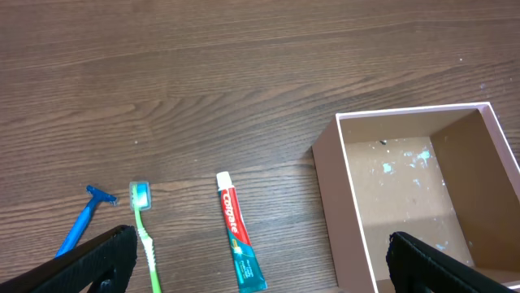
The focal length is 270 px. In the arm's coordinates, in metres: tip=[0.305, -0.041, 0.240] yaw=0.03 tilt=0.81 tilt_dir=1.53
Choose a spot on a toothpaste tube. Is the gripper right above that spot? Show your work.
Toothpaste tube: pixel (252, 281)
Going straight down, the gripper lands at: (245, 243)
Gap right in the picture ≈ 0.009 m
Gap up in the picture ≈ -0.041 m
Picture right, in the arm's axes = (cos(yaw), sin(yaw)) = (cos(0.03), sin(0.03)) = (1.000, 0.030)
Picture up, in the arm's axes = (-sin(yaw), cos(yaw)) = (-0.030, 1.000)
Move = gap right × picture right + gap up × picture up = 0.009 × (1.000, 0.030) + (-0.041) × (-0.030, 1.000) = (0.010, -0.041) m
Target = tip + move = (0.305, -0.041) + (0.010, -0.041) = (0.315, -0.082) m
Length of the move = √(0.010² + (-0.041)²) = 0.042 m
Lined up (within 0.02 m)? 0.042 ≥ 0.02, so no
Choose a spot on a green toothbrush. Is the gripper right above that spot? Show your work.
Green toothbrush: pixel (140, 187)
Going straight down, the gripper lands at: (245, 243)
Gap right in the picture ≈ -0.133 m
Gap up in the picture ≈ 0.064 m
Picture right, in the arm's axes = (cos(yaw), sin(yaw)) = (cos(0.03), sin(0.03)) = (1.000, 0.030)
Picture up, in the arm's axes = (-sin(yaw), cos(yaw)) = (-0.030, 1.000)
Move = gap right × picture right + gap up × picture up = -0.133 × (1.000, 0.030) + 0.064 × (-0.030, 1.000) = (-0.135, 0.060) m
Target = tip + move = (0.305, -0.041) + (-0.135, 0.060) = (0.170, 0.019) m
Length of the move = √((-0.135)² + 0.060²) = 0.148 m
Lined up (within 0.02 m)? 0.148 ≥ 0.02, so no
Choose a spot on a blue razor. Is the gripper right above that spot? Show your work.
Blue razor: pixel (100, 195)
Going straight down, the gripper lands at: (245, 243)
Gap right in the picture ≈ -0.181 m
Gap up in the picture ≈ 0.053 m
Picture right, in the arm's axes = (cos(yaw), sin(yaw)) = (cos(0.03), sin(0.03)) = (1.000, 0.030)
Picture up, in the arm's axes = (-sin(yaw), cos(yaw)) = (-0.030, 1.000)
Move = gap right × picture right + gap up × picture up = -0.181 × (1.000, 0.030) + 0.053 × (-0.030, 1.000) = (-0.183, 0.048) m
Target = tip + move = (0.305, -0.041) + (-0.183, 0.048) = (0.122, 0.007) m
Length of the move = √((-0.183)² + 0.048²) = 0.189 m
Lined up (within 0.02 m)? 0.189 ≥ 0.02, so no
